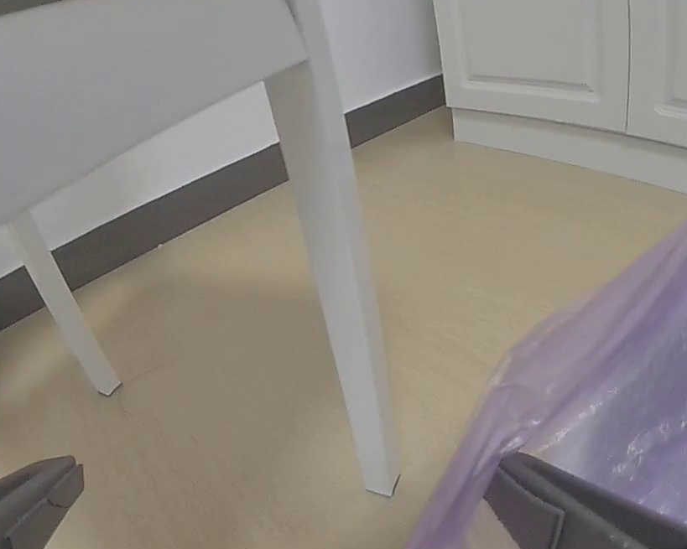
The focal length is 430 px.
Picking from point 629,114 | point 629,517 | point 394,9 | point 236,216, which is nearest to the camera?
point 629,517

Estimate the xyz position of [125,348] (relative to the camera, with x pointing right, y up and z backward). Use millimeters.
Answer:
(-314, -112, -577)

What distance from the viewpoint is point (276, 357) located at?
20.86 inches

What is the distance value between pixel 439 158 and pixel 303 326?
55.7 centimetres

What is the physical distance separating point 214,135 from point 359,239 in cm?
70.6

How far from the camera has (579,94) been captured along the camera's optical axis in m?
0.709

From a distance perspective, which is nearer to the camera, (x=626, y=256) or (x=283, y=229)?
(x=626, y=256)

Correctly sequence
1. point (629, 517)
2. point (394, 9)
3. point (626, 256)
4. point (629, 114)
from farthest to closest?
1. point (394, 9)
2. point (629, 114)
3. point (626, 256)
4. point (629, 517)

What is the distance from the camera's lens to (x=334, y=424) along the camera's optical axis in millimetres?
437

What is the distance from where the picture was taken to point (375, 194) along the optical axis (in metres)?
0.845

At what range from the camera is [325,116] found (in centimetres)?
18.7

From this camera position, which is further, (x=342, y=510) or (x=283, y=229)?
(x=283, y=229)

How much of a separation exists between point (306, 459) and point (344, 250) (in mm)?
270

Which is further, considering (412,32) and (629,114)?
(412,32)

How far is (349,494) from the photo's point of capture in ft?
1.220

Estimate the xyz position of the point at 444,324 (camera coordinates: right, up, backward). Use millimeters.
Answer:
(123, -61, -531)

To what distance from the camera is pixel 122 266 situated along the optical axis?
0.777 meters

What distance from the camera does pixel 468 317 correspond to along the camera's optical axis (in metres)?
0.535

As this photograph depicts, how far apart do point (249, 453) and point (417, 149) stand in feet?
2.631

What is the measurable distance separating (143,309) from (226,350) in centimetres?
20.3

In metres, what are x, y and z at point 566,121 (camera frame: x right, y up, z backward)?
(0.427, 0.279, -0.756)

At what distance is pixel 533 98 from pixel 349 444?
71.8cm

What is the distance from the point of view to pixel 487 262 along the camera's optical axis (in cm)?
61.4
